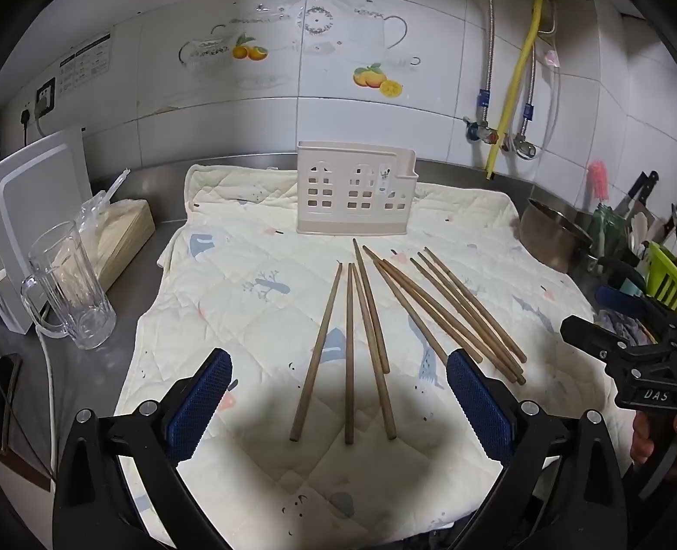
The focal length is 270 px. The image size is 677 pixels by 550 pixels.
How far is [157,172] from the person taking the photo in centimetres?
40.4

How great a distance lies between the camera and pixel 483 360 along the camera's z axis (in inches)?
9.51

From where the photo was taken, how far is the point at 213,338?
244 millimetres

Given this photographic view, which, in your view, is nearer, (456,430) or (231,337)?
(456,430)

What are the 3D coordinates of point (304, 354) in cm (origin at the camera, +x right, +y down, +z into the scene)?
(-3.2, 7.5, 24.3)

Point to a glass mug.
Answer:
[72, 291]

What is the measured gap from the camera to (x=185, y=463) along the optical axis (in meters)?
0.139

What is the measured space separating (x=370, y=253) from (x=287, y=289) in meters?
0.137

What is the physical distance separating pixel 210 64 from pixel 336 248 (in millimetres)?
417

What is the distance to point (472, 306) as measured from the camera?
31.5cm

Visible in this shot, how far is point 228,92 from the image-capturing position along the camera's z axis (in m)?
0.371

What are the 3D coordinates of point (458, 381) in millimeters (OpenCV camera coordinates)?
(49, 44, 96)

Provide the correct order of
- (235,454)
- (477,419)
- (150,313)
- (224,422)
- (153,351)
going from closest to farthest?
(477,419)
(235,454)
(224,422)
(153,351)
(150,313)

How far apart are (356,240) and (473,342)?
24.0 cm

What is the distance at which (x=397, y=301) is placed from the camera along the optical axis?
0.313 m

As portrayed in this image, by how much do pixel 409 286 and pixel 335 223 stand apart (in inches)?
6.47

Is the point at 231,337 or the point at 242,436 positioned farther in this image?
the point at 231,337

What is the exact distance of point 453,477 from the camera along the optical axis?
146mm
